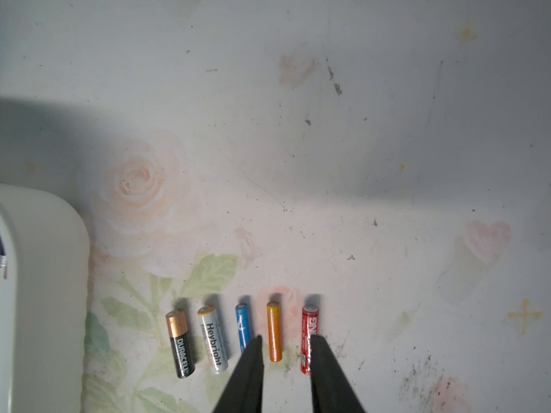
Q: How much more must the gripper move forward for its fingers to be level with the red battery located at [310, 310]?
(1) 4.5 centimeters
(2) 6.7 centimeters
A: 2
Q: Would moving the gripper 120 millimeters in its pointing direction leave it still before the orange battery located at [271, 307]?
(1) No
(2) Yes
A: 1
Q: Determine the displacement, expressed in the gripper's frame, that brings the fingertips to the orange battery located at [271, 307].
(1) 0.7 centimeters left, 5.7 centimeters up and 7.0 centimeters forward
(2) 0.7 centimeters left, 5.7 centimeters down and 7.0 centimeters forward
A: 2
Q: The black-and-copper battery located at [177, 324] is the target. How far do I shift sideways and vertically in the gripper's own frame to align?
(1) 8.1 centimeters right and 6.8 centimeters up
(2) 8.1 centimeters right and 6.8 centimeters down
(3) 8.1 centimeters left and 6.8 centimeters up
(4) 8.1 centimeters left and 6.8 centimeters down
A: 4
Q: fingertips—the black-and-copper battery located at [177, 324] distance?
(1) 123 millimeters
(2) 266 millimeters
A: 1
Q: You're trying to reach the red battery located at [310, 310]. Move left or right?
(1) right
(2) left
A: 1
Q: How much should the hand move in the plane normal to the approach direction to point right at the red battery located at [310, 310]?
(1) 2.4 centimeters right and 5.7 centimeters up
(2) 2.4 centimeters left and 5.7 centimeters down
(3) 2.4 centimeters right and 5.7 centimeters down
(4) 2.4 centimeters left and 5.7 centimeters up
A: 3
